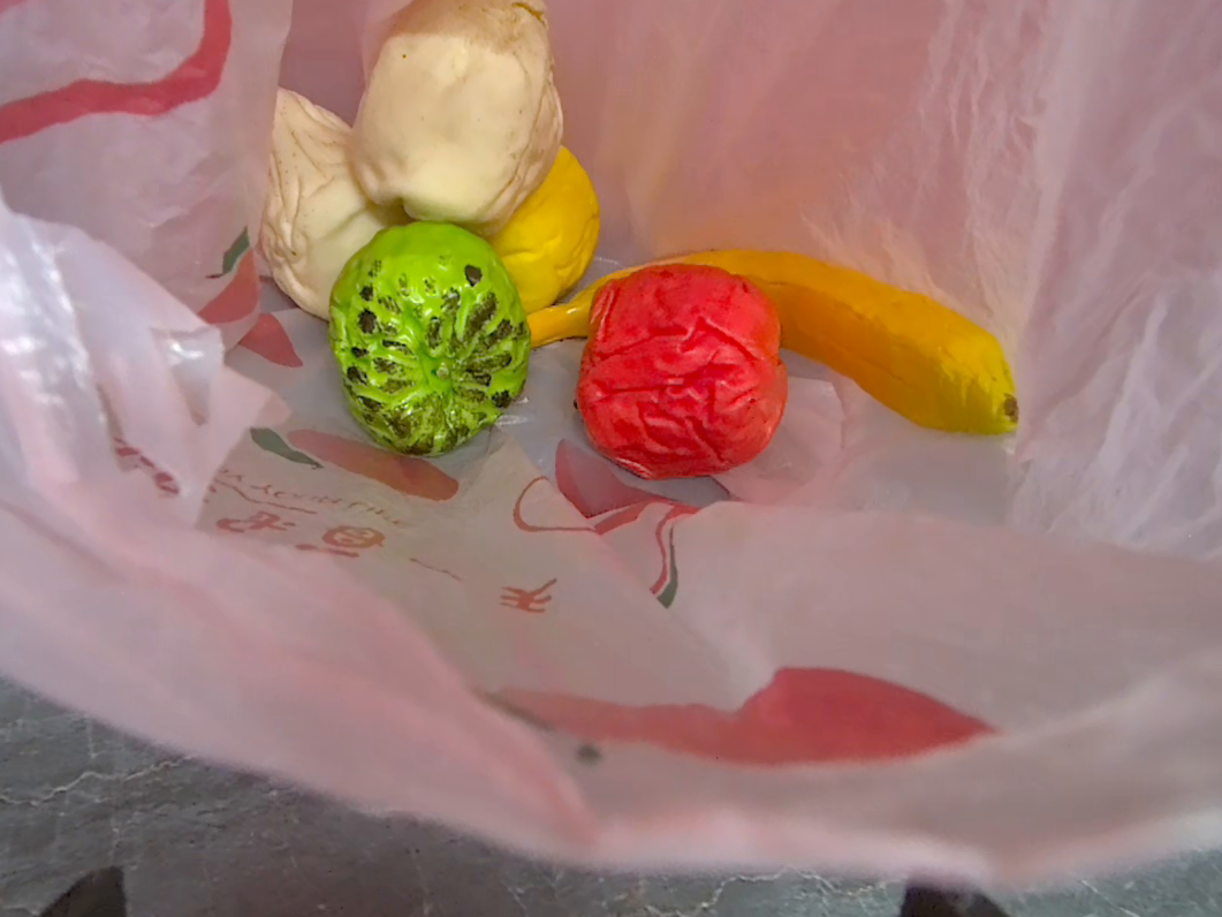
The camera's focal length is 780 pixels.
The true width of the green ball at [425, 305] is 6.3 centimeters.
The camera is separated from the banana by 22.6 centimeters.
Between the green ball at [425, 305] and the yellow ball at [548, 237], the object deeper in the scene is the yellow ball.
